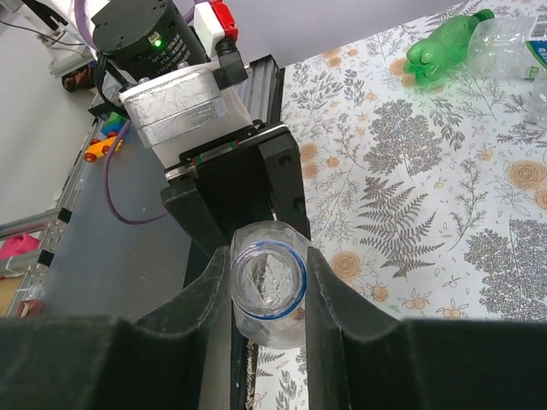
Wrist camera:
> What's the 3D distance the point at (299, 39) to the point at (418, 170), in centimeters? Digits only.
43.1
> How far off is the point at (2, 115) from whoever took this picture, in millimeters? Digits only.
2072
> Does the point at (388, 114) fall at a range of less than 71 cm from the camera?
yes
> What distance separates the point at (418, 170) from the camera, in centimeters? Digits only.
46.5
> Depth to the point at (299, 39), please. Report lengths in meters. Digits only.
0.737
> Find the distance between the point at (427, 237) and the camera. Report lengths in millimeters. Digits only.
413
